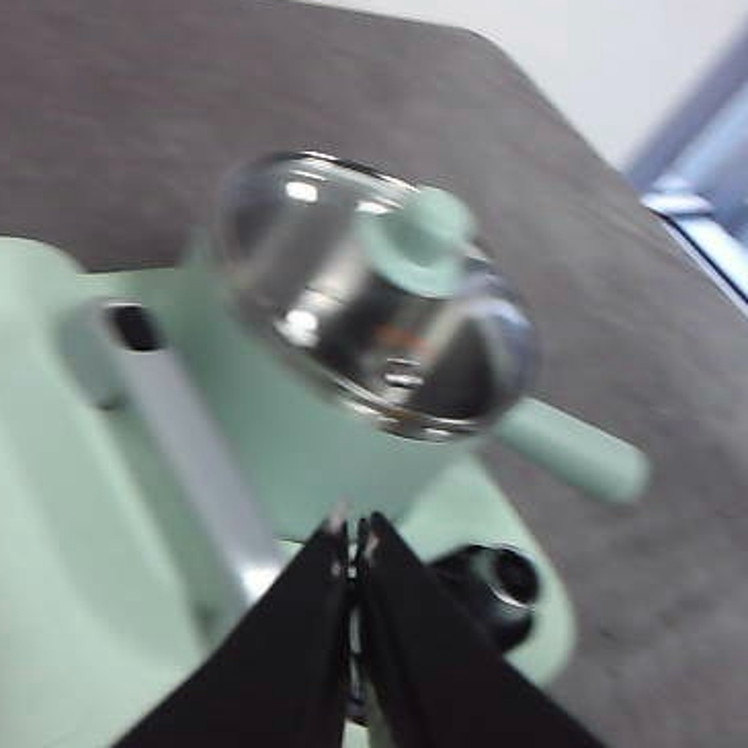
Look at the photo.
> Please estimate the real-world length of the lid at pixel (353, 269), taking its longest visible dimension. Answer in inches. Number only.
6.1
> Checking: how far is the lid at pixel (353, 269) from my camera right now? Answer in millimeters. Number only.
379
